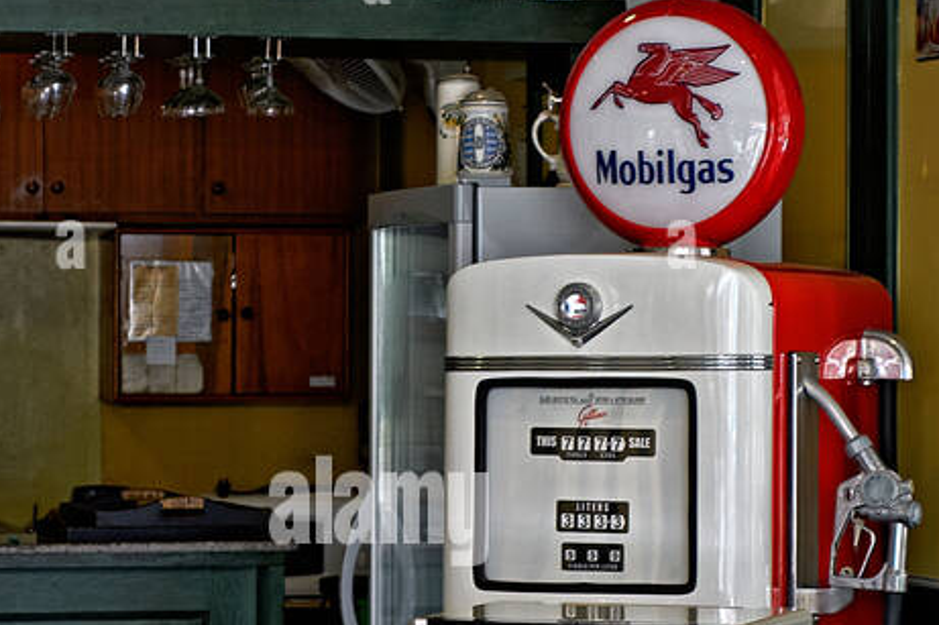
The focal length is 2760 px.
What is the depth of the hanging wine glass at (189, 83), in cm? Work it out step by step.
Endpoints: (192, 37), (192, 120)
Physical size ≈ 18.6 cm
Apparent size = 120 − 37 = 83 px
Distance = focal length × physical size ÷ apparent size = 2760 × 18.6 ÷ 83 = 618.5 cm
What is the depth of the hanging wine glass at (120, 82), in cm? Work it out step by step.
Endpoints: (121, 35), (120, 118)
Physical size ≈ 18.3 cm
Apparent size = √((121 − 120)² + (118 − 35)²) = 83 px
Distance = focal length × physical size ÷ apparent size = 2760 × 18.3 ÷ 83 = 608.5 cm
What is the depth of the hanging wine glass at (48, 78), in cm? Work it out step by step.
Endpoints: (65, 36), (37, 119)
Physical size ≈ 19.2 cm
Apparent size = √((65 − 37)² + (119 − 36)²) = 88 px
Distance = focal length × physical size ÷ apparent size = 2760 × 19.2 ÷ 88 = 602.2 cm
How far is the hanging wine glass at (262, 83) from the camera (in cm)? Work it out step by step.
Endpoints: (262, 39), (276, 118)
Physical size ≈ 17.8 cm
Apparent size = √((276 − 262)² + (118 − 39)²) = 80 px
Distance = focal length × physical size ÷ apparent size = 2760 × 17.8 ÷ 80 = 614.1 cm
